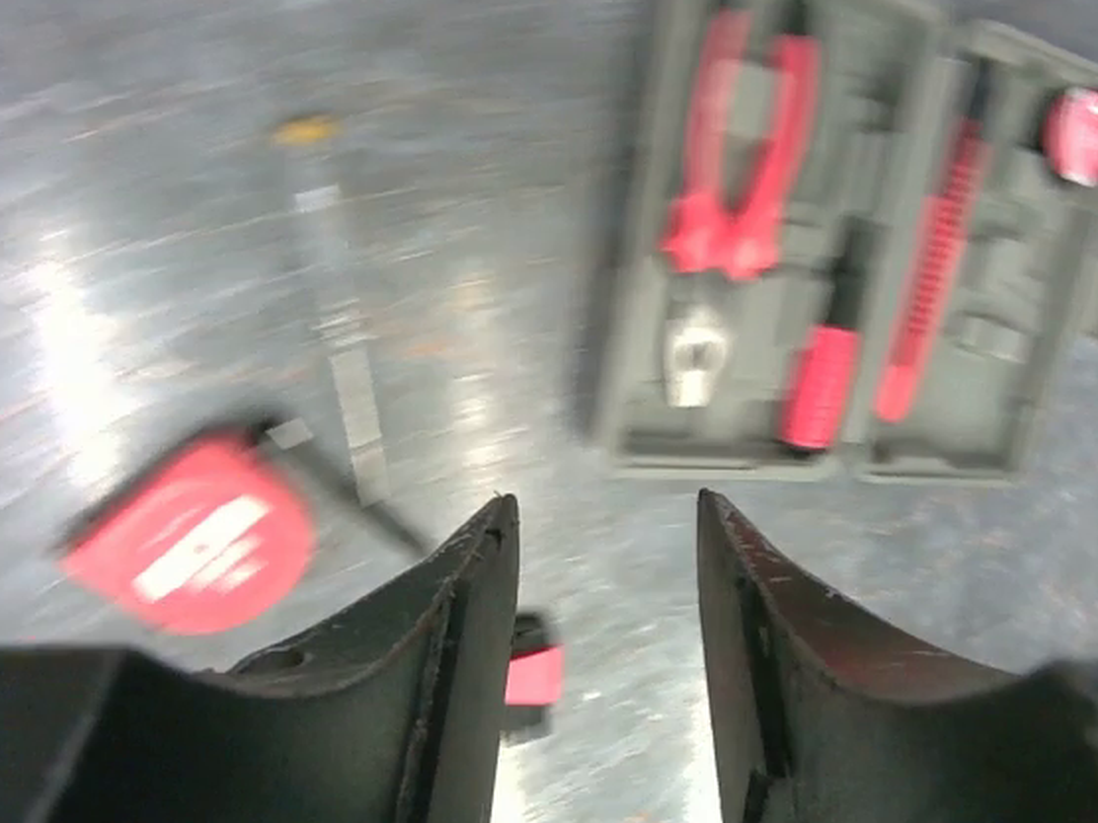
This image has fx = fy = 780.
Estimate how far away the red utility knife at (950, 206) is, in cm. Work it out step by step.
Physical span ≈ 16.0 cm
Opposite edges: (894, 421), (989, 62)
Apparent span = √((989 - 894)² + (421 - 62)²) = 371 px
Distance from the camera = focal length · physical span / apparent span = 780 · 16.0 / 371 = 33.6 cm
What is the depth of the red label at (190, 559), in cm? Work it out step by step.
Physical span ≈ 6.1 cm
Opposite edges: (129, 610), (283, 483)
Apparent span = √((283 - 129)² + (610 - 483)²) = 200 px
Distance from the camera = focal length · physical span / apparent span = 780 · 6.1 / 200 = 23.8 cm
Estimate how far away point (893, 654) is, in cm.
7.5
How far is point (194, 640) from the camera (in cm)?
27.7
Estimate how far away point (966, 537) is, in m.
0.44
